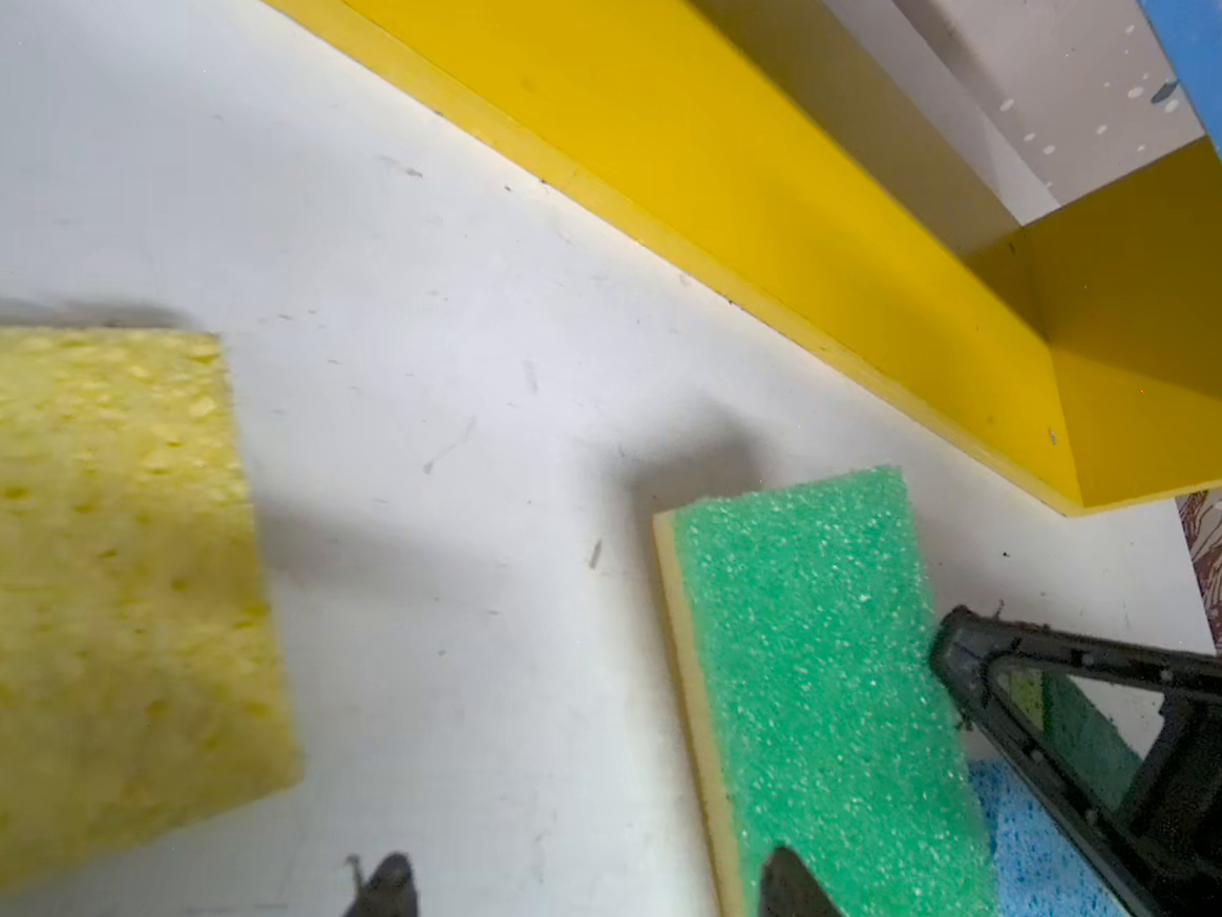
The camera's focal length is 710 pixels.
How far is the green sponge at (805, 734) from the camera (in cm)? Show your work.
Real size: about 7.2 cm
Edges: (694, 756), (953, 706)
Size in the image = sqrt((953 - 694)^2 + (756 - 706)^2) = 264 px
Distance from the camera = focal length * real size / size in the image = 710 * 7.2 / 264 = 19.4 cm
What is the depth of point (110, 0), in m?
0.146
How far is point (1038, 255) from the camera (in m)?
0.487
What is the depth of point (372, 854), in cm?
13.7
